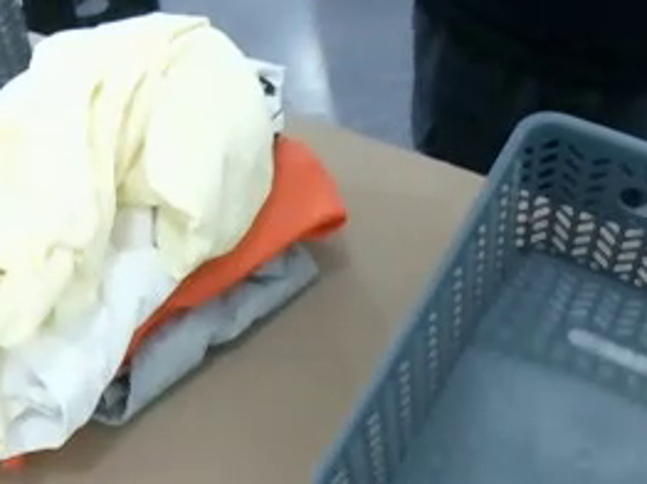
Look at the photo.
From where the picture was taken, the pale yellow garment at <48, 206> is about 48.5 cm away.
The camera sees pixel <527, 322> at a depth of 59.7 cm.
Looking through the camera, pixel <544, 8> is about 81.2 cm away.
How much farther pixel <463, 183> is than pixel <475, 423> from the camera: 12.6 cm.
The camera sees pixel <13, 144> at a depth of 53.1 cm.
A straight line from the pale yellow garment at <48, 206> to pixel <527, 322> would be 31.9 cm long.
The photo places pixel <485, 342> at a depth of 59.0 cm.
